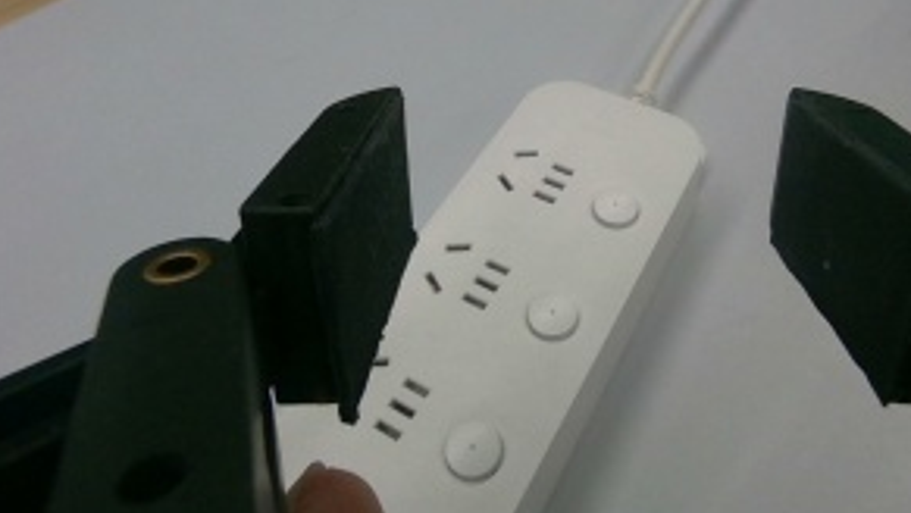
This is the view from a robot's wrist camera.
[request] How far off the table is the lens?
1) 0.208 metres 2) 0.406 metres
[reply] 1
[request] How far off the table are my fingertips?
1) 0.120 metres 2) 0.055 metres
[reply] 1
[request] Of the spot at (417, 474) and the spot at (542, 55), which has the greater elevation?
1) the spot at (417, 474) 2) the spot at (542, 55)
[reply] 1
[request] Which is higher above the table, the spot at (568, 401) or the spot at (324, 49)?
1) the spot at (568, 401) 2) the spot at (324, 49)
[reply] 1
